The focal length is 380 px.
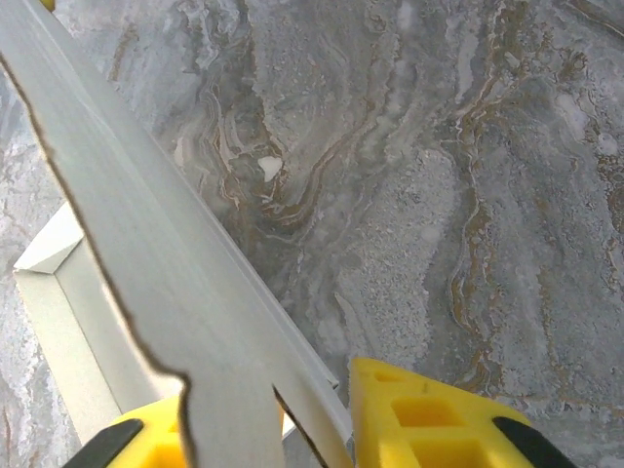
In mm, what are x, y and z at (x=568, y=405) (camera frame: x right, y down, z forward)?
(140, 94, 207)

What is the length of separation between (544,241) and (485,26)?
18.6cm

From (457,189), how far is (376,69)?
12.3 centimetres

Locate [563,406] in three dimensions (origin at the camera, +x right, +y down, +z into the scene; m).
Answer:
(0.137, 0.094, 0.207)

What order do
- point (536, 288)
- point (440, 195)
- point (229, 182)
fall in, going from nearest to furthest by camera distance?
point (536, 288), point (440, 195), point (229, 182)

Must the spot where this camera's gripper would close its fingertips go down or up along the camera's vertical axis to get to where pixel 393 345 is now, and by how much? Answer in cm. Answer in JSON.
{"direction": "down", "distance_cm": 3.2}

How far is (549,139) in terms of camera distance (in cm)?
26.4

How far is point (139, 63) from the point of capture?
1.153 feet

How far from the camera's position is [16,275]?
270mm

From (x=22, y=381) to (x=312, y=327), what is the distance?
20.4 centimetres

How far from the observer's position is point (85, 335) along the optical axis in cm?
26.1

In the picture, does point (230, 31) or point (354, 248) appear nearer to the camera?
point (354, 248)

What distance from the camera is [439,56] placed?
0.303 metres

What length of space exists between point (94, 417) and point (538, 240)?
0.985 feet

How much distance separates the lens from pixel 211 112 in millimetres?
318

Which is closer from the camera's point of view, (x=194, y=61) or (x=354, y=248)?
(x=354, y=248)

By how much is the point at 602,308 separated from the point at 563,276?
0.026 meters

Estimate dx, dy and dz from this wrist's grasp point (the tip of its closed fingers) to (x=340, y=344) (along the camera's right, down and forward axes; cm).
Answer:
(1.6, 3.3, 14.3)

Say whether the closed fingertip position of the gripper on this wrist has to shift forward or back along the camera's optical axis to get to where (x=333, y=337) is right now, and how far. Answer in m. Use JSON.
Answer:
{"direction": "forward", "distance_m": 0.145}

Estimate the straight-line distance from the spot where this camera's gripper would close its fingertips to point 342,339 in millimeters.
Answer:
148

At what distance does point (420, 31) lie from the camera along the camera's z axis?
315 millimetres

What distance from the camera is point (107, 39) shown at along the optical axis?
0.371 m

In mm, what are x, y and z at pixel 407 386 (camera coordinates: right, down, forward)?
(19, 30, 75)

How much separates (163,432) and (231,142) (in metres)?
0.267

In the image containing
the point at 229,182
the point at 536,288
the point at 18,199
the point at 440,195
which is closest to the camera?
the point at 536,288

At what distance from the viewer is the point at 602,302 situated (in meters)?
0.222

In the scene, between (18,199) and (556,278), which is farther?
(18,199)
